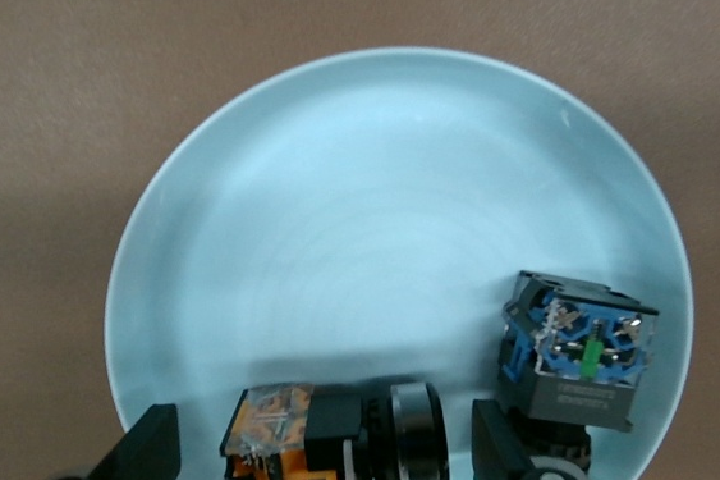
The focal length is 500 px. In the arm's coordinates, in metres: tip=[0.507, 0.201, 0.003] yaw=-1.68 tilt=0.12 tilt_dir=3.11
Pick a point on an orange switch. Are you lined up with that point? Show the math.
Orange switch: at (331, 448)
Where the gripper would land: (328, 412)
Gap right in the image ≈ 0.002 m
Gap up in the image ≈ 0.002 m
Image right, in the arm's axes = (cos(yaw), sin(yaw)) = (cos(-1.68), sin(-1.68)) = (-0.109, -0.994)
Image up, in the arm's axes = (-sin(yaw), cos(yaw)) = (0.994, -0.109)
Move = gap right * image right + gap up * image up = 0.002 * (-0.109, -0.994) + 0.002 * (0.994, -0.109) = (0.002, -0.002) m
New position = tip + move = (0.507, 0.201) + (0.002, -0.002) = (0.509, 0.199) m
Distance to move = sqrt(0.002^2 + (-0.002)^2) = 0.003 m
Lined up (within 0.02 m)? 0.003 < 0.02, so yes
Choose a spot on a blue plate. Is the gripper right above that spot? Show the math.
Blue plate: at (370, 156)
Where the gripper would land: (328, 412)
Gap right in the image ≈ 0.015 m
Gap up in the image ≈ 0.083 m
Image right, in the arm's axes = (cos(yaw), sin(yaw)) = (cos(-1.68), sin(-1.68)) = (-0.109, -0.994)
Image up, in the arm's axes = (-sin(yaw), cos(yaw)) = (0.994, -0.109)
Move = gap right * image right + gap up * image up = 0.015 * (-0.109, -0.994) + 0.083 * (0.994, -0.109) = (0.081, -0.024) m
New position = tip + move = (0.507, 0.201) + (0.081, -0.024) = (0.588, 0.177) m
Distance to move = sqrt(0.081^2 + (-0.024)^2) = 0.084 m
Lined up (within 0.02 m)? 0.084 >= 0.02, so no
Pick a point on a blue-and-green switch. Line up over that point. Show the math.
Blue-and-green switch: at (577, 353)
Where the gripper would land: (328, 412)
Gap right in the image ≈ 0.076 m
Gap up in the image ≈ 0.026 m
Image right, in the arm's axes = (cos(yaw), sin(yaw)) = (cos(-1.68), sin(-1.68)) = (-0.109, -0.994)
Image up, in the arm's axes = (-sin(yaw), cos(yaw)) = (0.994, -0.109)
Move = gap right * image right + gap up * image up = 0.076 * (-0.109, -0.994) + 0.026 * (0.994, -0.109) = (0.018, -0.078) m
New position = tip + move = (0.507, 0.201) + (0.018, -0.078) = (0.525, 0.123) m
Distance to move = sqrt(0.018^2 + (-0.078)^2) = 0.080 m
Lined up already (within 0.02 m)? 0.080 >= 0.02, so no
